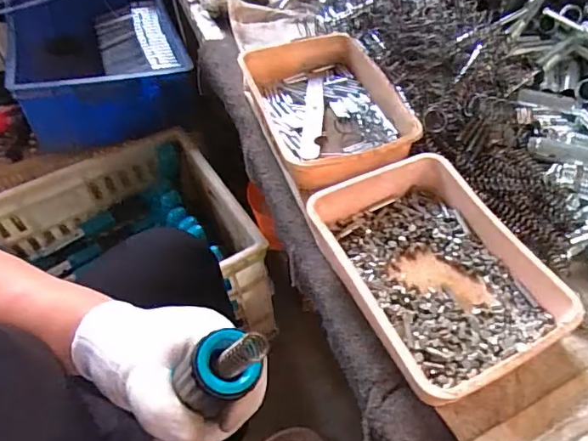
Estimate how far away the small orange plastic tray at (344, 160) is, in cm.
53.0
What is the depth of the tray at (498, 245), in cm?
40.3
